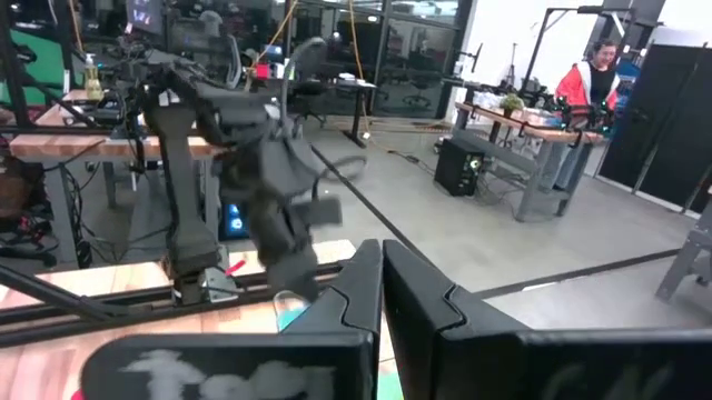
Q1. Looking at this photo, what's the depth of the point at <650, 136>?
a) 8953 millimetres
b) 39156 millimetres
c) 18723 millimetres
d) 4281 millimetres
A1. d

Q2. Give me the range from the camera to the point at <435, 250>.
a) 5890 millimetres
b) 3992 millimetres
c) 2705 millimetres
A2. c

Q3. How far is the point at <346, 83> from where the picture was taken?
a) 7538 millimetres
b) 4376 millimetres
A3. b

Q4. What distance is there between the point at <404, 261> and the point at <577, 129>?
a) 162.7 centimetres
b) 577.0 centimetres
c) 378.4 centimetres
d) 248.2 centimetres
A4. c

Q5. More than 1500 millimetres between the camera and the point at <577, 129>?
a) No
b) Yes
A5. b

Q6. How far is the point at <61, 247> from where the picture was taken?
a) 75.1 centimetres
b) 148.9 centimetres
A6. b

